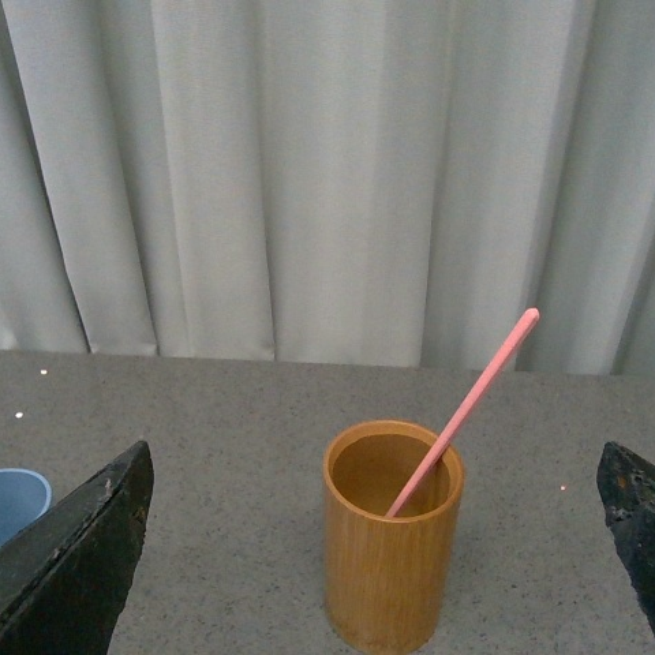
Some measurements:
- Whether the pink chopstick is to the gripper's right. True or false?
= True.
